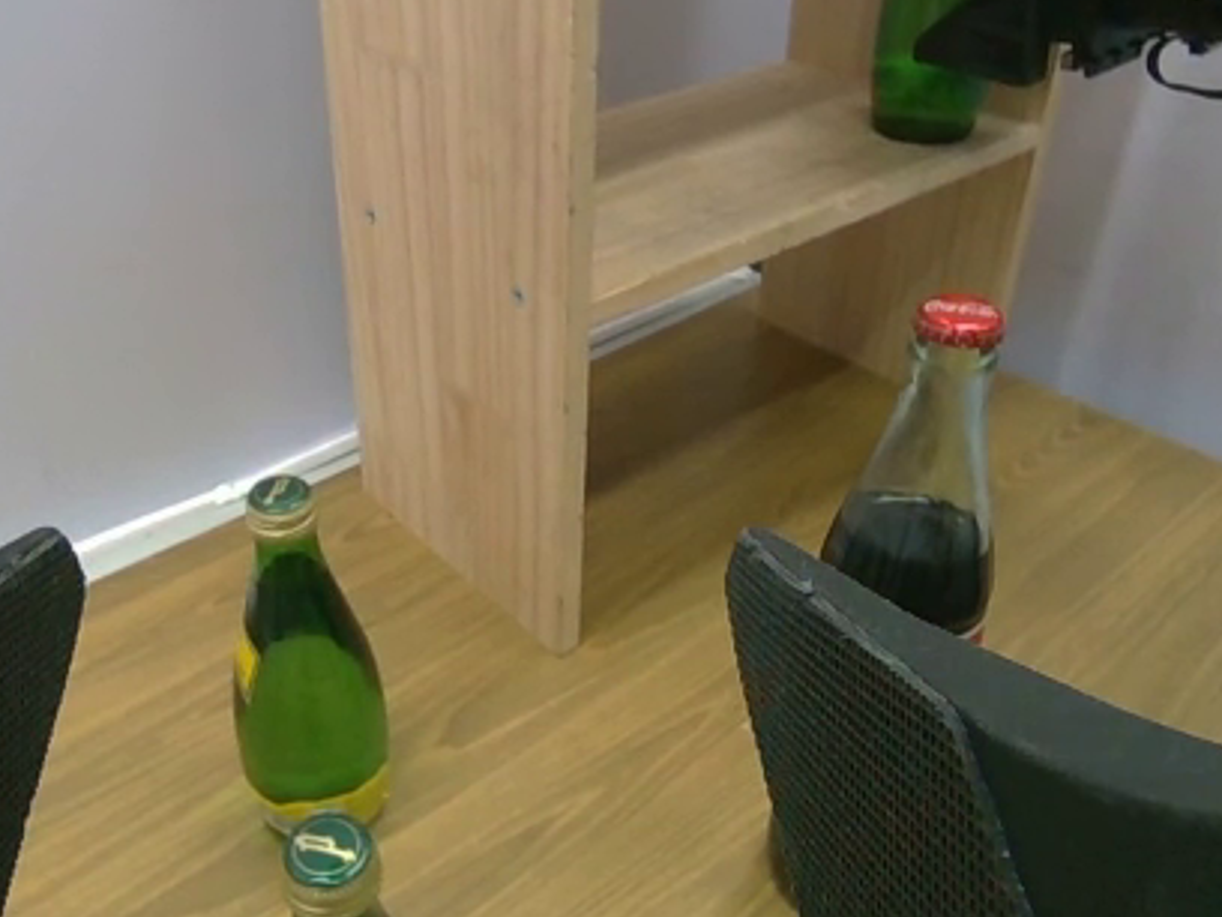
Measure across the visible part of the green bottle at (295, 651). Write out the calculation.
Physical size ≈ 5.7 cm
Opposite edges: (237, 658), (368, 644)
Apparent size = √((368 - 237)² + (658 - 644)²) = 132 px
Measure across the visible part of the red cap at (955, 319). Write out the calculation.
Physical size ≈ 2.6 cm
Opposite edges: (918, 316), (1004, 325)
Apparent size = √((1004 - 918)² + (325 - 316)²) = 86 px
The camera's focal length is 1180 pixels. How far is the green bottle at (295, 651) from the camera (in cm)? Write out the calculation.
Distance from the camera = focal length · physical size / apparent size = 1180 · 5.7 / 132 = 51.0 cm
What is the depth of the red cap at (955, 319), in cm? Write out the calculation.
Distance from the camera = focal length · physical size / apparent size = 1180 · 2.6 / 86 = 35.7 cm
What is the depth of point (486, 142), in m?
0.536
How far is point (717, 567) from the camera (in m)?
0.703
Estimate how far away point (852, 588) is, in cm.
11.8
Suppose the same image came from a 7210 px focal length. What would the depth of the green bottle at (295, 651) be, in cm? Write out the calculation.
Distance from the camera = focal length · physical size / apparent size = 7210 · 5.7 / 132 = 311.3 cm
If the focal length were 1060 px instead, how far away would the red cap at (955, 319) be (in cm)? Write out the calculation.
Distance from the camera = focal length · physical size / apparent size = 1060 · 2.6 / 86 = 32.0 cm
